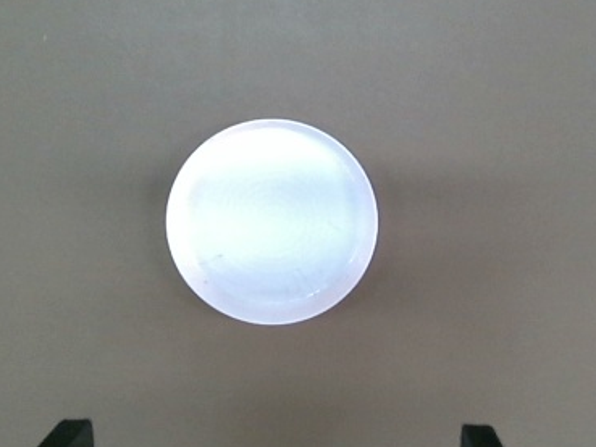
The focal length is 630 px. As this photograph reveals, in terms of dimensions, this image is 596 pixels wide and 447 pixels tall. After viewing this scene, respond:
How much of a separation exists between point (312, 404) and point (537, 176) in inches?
11.86

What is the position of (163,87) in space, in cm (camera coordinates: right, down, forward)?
(-11.5, -11.7, 54.0)

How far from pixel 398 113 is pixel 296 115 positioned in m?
0.090

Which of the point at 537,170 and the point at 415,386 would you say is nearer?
the point at 537,170

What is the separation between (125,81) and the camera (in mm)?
539

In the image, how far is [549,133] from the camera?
1.810ft

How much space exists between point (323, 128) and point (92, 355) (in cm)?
30.1

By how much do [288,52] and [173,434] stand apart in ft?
1.235

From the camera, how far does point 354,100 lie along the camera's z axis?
544 millimetres

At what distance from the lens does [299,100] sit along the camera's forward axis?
54.4 cm

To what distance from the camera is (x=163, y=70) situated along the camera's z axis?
21.15 inches

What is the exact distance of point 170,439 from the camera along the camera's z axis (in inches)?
24.12

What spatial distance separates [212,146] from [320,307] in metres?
0.173

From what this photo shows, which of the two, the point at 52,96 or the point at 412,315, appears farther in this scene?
the point at 412,315

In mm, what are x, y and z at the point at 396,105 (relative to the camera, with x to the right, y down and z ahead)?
(87, -104, 545)

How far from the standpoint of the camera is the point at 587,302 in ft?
1.924

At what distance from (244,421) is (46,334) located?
0.203m

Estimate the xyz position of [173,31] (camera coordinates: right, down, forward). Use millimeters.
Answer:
(-105, -163, 530)

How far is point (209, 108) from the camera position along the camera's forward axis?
0.544 m

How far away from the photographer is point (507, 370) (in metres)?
0.600

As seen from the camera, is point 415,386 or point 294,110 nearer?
point 294,110
